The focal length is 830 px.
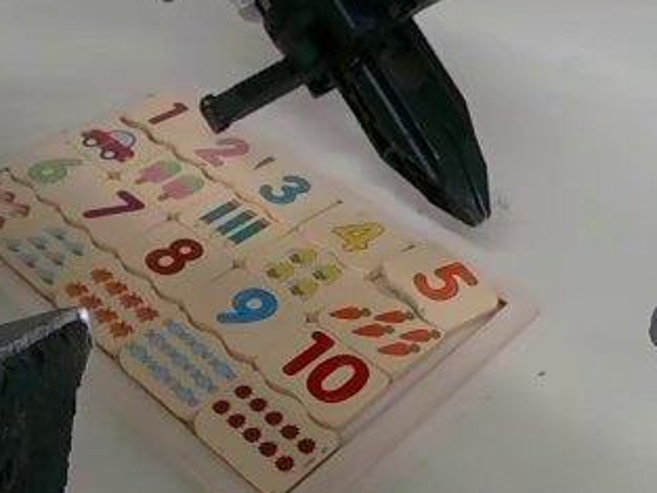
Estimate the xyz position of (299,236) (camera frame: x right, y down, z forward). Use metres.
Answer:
(-0.011, -0.004, 0.303)

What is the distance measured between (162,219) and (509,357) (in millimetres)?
135

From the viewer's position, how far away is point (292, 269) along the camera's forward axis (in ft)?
0.95

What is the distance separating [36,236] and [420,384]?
0.15 metres

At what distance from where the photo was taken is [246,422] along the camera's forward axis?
0.24 m

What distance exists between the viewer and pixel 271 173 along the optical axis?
0.33 meters

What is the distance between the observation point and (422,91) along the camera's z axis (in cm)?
30.0

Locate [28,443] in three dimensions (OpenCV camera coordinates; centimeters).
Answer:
(-3.0, 2.0, 8.0)

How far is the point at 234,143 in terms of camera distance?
34.5 centimetres

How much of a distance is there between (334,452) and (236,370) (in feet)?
0.14

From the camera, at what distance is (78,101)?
1.217ft

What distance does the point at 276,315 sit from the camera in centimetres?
27.2

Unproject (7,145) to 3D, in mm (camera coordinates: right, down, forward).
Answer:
(-137, -43, 343)

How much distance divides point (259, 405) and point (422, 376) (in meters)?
0.05

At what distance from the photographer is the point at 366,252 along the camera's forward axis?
0.982ft

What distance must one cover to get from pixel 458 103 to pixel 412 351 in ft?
0.32

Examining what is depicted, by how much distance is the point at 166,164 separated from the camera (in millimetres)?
333

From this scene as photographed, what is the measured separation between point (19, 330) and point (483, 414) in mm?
187
